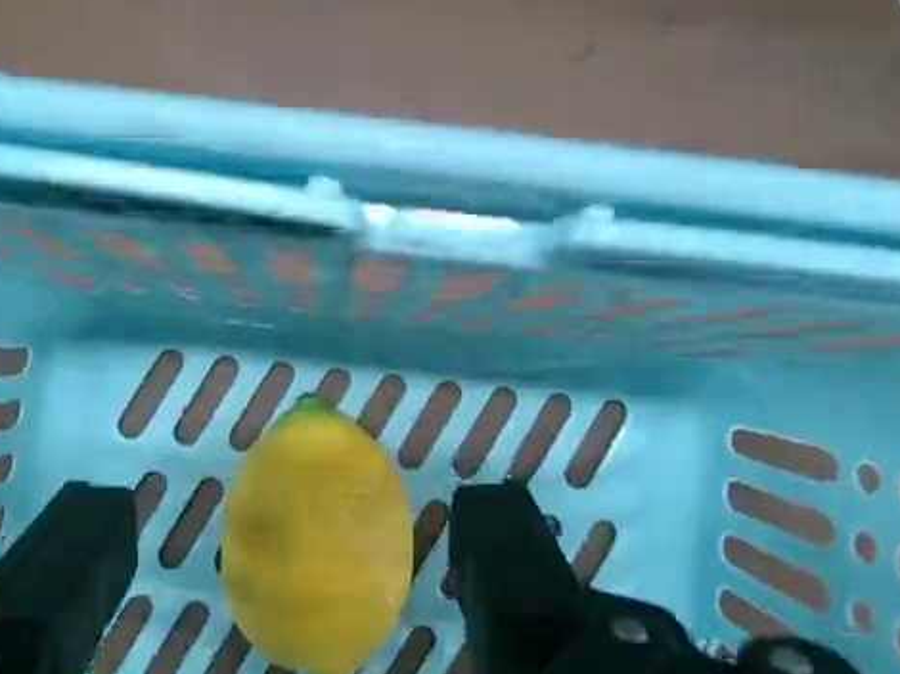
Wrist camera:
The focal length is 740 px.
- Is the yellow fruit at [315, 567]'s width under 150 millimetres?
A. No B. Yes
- B
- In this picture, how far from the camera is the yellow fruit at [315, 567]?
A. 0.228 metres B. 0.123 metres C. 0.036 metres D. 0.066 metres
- A
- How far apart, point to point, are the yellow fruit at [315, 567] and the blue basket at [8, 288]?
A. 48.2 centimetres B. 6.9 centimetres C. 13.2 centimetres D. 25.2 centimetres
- C
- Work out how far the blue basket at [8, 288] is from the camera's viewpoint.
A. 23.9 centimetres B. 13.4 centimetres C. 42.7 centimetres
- A
